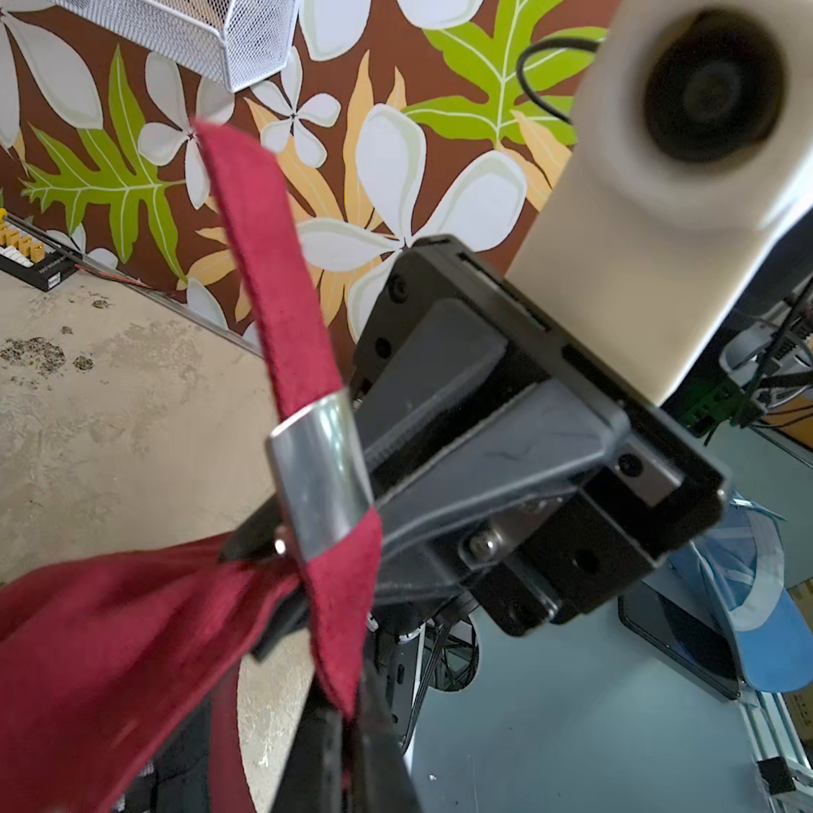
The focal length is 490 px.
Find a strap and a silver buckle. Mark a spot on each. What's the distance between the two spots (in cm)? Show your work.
Strap: at (245, 173), depth ≈ 6.8 cm
Silver buckle: at (312, 443), depth ≈ 6.9 cm
Offset in the image plane ≈ 3.7 cm
Depth offset = 6.9 − 6.8 = 0.1 cm
Distance = √(offset in the image plane² + depth offset²) = √(3.7² + 0.1²) = 3.7 cm
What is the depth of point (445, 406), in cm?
10.9
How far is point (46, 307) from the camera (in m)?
0.53
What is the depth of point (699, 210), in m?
0.08
